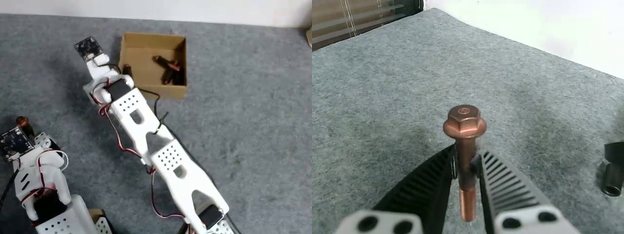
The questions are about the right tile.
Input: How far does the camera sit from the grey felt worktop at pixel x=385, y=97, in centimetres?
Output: 32.1 centimetres.
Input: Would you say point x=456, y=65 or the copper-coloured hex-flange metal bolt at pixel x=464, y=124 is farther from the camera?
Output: Farther: point x=456, y=65
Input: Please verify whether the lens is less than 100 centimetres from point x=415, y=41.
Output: yes
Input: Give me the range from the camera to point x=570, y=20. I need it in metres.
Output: Maybe 0.399 metres.
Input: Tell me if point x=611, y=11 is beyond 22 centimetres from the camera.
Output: yes
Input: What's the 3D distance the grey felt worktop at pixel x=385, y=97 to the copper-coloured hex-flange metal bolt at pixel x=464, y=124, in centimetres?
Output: Just about 24.8 centimetres.
